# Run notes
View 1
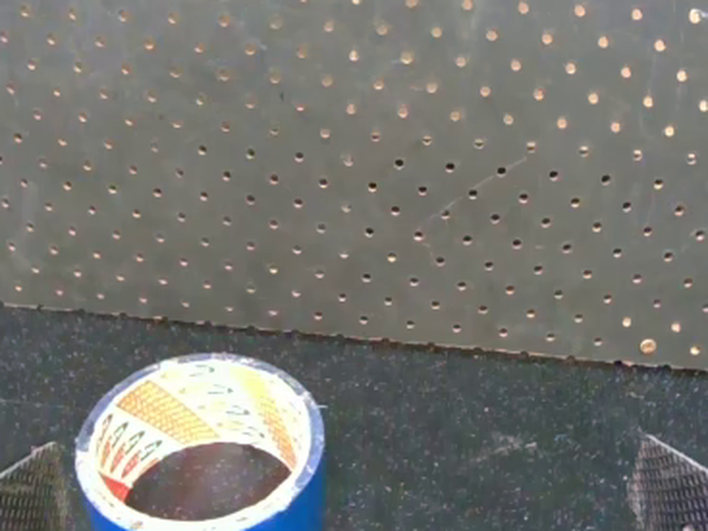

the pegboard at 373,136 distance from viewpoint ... 314mm
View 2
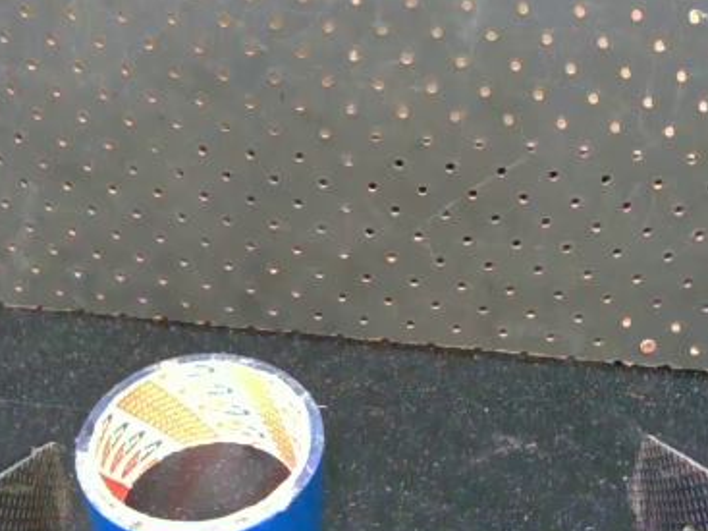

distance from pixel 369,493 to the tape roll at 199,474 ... 75mm
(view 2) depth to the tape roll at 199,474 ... 280mm
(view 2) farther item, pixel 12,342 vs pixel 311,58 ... pixel 12,342
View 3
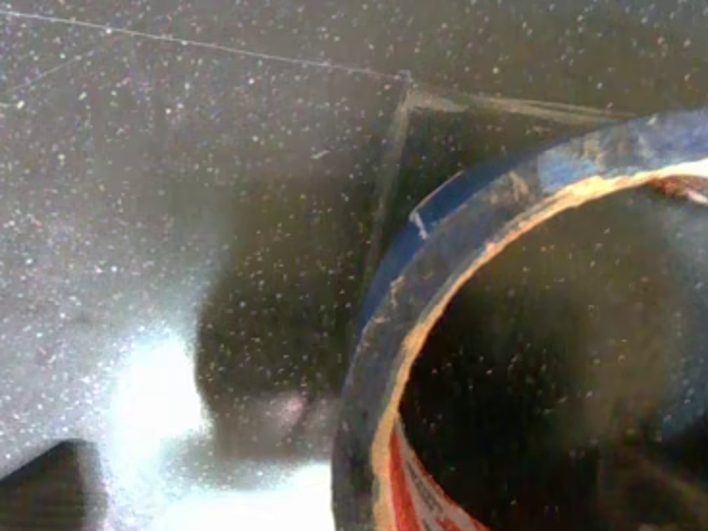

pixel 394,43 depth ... 116mm
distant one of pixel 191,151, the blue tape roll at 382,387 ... pixel 191,151
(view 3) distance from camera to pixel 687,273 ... 116mm
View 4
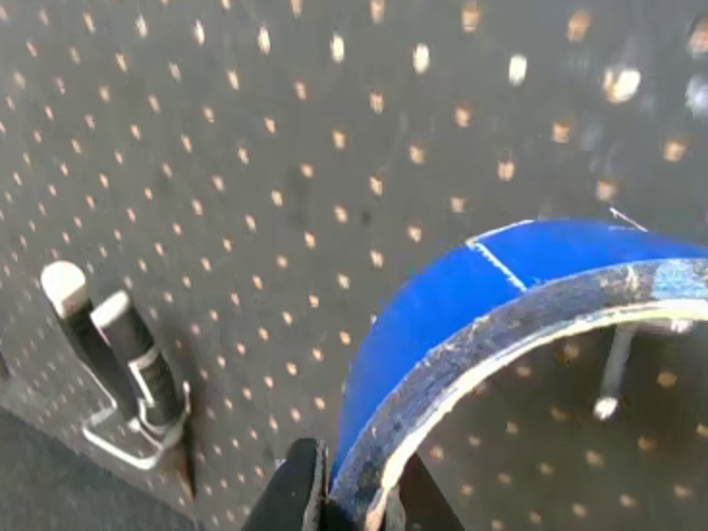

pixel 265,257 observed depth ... 239mm
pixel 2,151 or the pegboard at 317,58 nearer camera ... the pegboard at 317,58
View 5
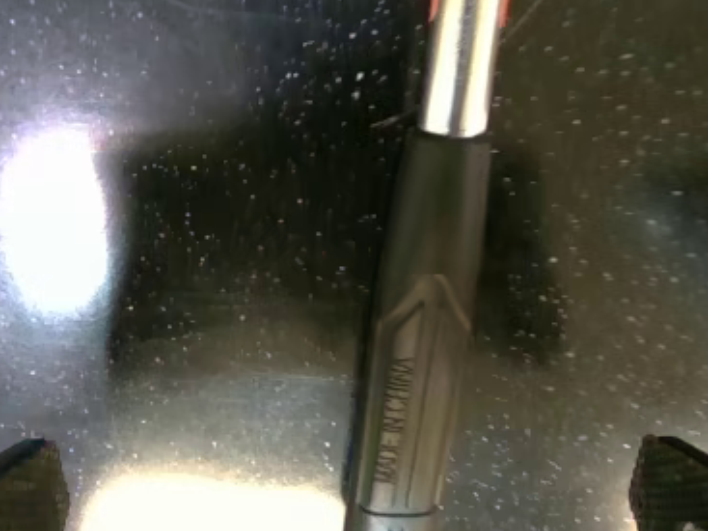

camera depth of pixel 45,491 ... 89mm
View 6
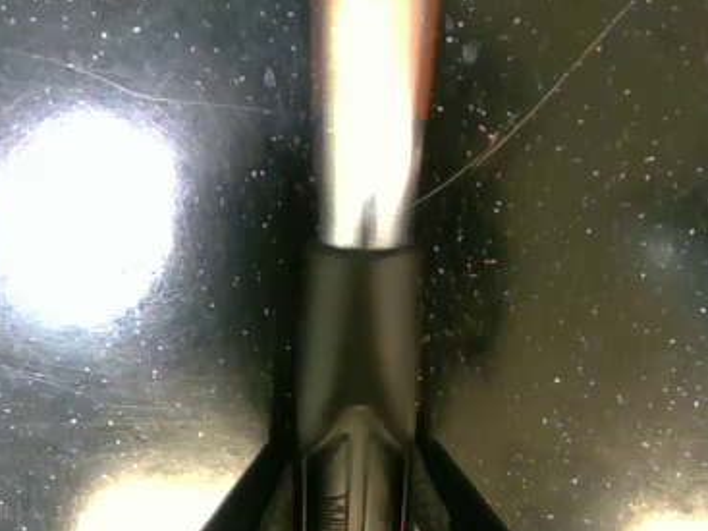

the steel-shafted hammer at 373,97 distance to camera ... 74mm
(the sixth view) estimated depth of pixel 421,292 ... 85mm
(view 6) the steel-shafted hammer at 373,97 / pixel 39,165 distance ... 42mm
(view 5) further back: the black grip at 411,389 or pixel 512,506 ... pixel 512,506
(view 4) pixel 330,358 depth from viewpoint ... 249mm
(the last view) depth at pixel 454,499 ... 74mm
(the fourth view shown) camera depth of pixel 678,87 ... 147mm
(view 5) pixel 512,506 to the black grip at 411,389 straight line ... 40mm
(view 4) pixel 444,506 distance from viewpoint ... 77mm
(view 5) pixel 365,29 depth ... 90mm
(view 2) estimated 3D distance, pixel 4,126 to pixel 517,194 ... 274mm
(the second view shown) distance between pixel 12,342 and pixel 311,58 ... 229mm
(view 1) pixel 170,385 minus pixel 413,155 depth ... -47mm
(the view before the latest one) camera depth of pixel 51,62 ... 89mm
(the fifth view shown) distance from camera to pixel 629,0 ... 90mm
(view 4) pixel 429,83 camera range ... 176mm
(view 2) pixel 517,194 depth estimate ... 316mm
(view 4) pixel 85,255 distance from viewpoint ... 299mm
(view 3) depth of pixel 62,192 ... 125mm
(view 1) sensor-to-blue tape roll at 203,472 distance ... 281mm
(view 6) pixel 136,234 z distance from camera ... 81mm
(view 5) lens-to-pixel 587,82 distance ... 94mm
